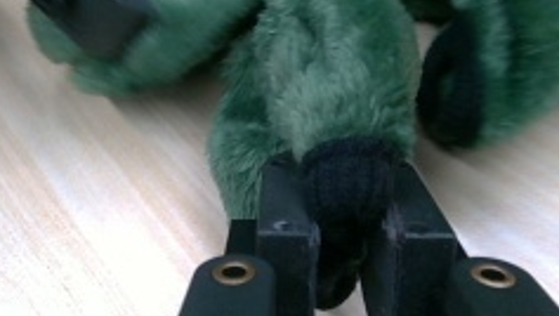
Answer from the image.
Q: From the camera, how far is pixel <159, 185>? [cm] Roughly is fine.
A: 15 cm
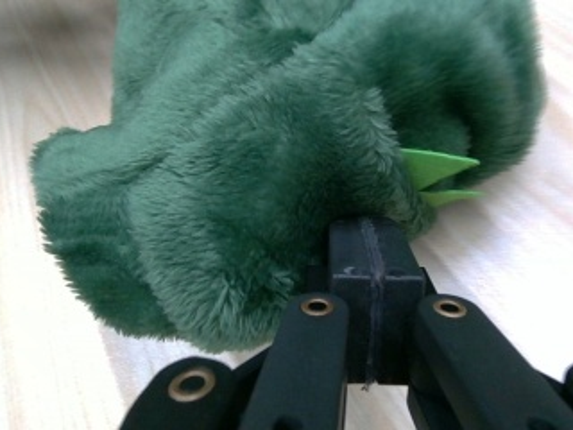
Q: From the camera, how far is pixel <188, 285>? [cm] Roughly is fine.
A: 9 cm
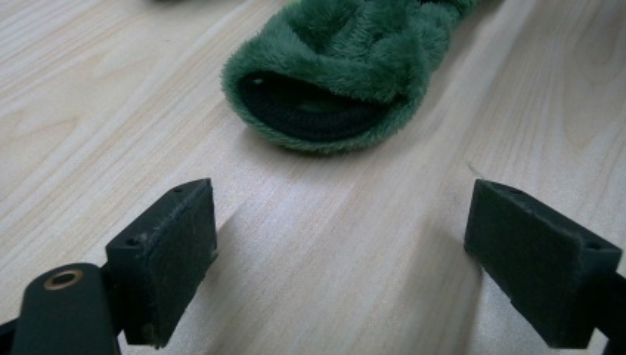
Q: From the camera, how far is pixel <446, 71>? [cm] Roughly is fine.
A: 14 cm
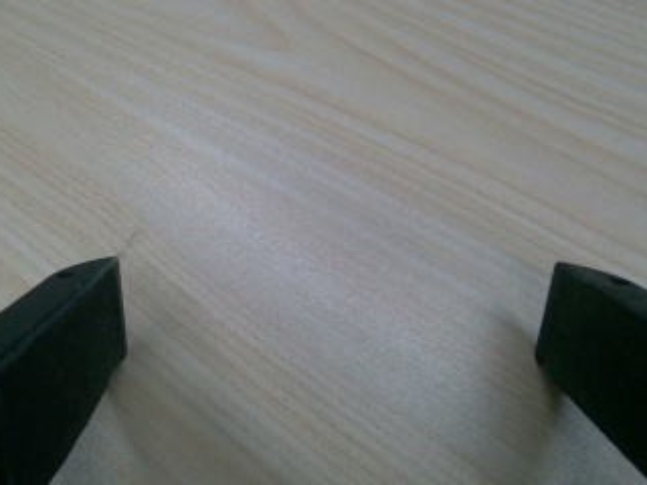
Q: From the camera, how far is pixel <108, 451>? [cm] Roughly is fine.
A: 8 cm
